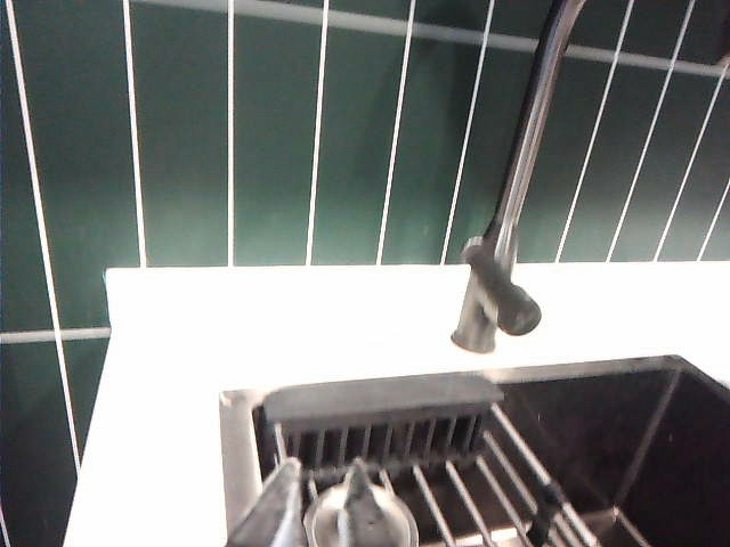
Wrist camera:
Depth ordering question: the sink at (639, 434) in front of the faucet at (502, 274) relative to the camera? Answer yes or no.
no
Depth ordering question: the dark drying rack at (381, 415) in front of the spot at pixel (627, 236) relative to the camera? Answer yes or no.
yes
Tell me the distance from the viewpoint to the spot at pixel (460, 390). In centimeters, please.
46.4 centimeters
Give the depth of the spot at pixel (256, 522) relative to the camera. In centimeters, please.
7.9 centimeters
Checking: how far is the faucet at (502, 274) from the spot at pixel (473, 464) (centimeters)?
18.6 centimeters
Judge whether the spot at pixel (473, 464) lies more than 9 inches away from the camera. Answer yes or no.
yes
